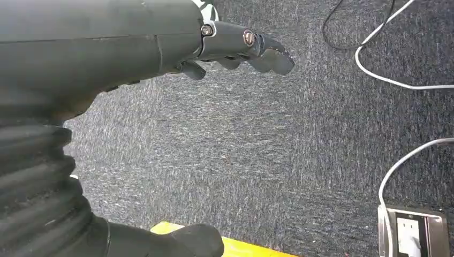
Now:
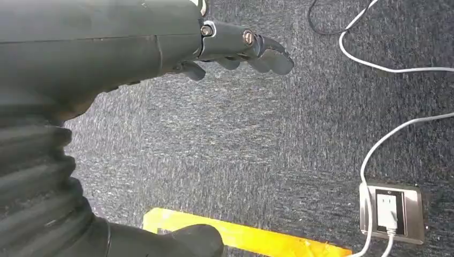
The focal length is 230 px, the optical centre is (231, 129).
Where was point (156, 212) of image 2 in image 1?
[163, 226]
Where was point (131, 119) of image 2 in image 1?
[141, 130]
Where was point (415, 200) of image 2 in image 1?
[440, 226]
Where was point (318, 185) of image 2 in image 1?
[333, 205]
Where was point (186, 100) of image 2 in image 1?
[196, 112]
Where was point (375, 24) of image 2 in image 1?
[393, 39]
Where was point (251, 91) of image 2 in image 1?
[264, 105]
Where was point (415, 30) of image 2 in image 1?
[436, 46]
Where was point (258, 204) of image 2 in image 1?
[269, 223]
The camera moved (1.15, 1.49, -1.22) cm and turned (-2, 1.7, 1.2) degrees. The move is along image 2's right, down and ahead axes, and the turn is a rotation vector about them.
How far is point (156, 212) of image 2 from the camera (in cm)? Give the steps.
In image 1: (163, 226)
Lens distortion: small
Corrected for the turn = (163, 226) rotated by (2, -1.7, -1.2) degrees = (158, 219)
Parallax in y = 219 - 212 = 7 px, too small to triangulate
Depth ~ 64.3 cm
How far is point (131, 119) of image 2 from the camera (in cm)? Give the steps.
In image 1: (141, 130)
Lens distortion: small
Corrected for the turn = (141, 130) rotated by (2, -1.7, -1.2) degrees = (133, 124)
Parallax in y = 124 - 119 = 5 px, too small to triangulate
Depth ~ 74.9 cm
